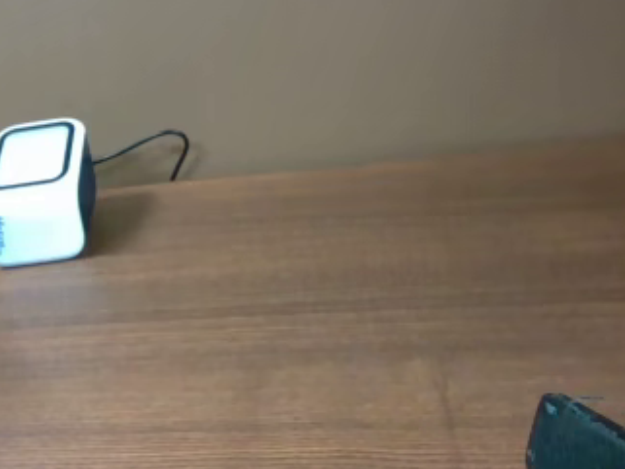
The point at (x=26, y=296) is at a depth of 46.8cm.
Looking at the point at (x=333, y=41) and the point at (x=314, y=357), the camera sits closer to the point at (x=314, y=357).
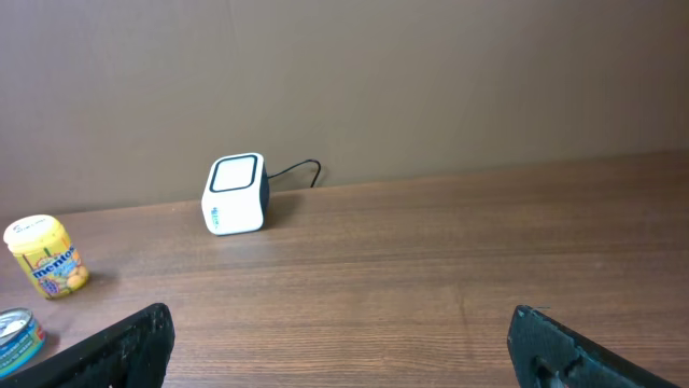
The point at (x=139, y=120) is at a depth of 63.7cm.
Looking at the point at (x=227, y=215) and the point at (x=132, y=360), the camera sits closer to the point at (x=132, y=360).
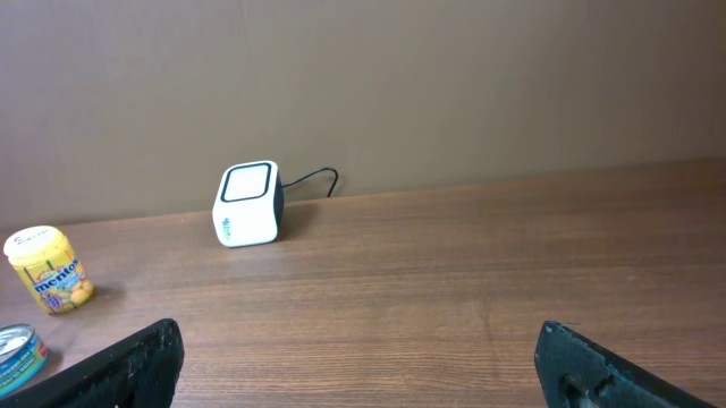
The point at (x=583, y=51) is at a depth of 52.5cm.
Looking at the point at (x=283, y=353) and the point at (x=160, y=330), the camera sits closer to the point at (x=160, y=330).
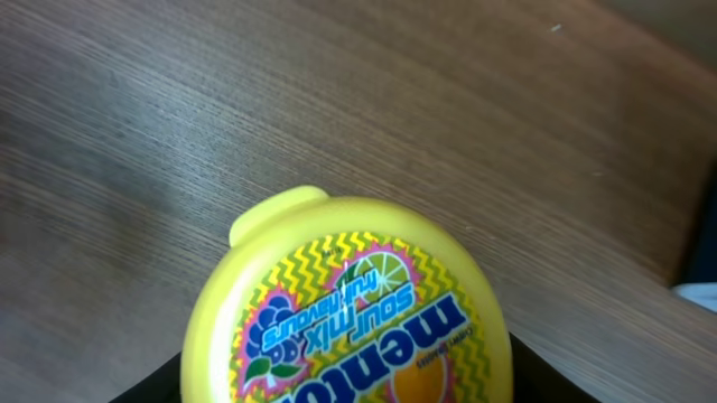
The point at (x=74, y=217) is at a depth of 18.8cm.
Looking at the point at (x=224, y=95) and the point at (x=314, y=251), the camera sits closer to the point at (x=314, y=251).
